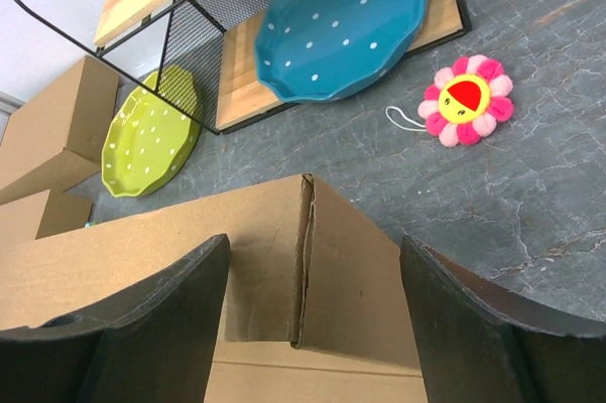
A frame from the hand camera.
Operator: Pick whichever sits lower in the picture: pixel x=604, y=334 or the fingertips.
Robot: Pixel x=604, y=334.
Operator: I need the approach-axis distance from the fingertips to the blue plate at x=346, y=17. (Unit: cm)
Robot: 30 cm.
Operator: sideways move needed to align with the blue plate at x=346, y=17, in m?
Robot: 0.03 m right.
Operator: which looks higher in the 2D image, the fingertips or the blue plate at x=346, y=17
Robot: The blue plate at x=346, y=17.
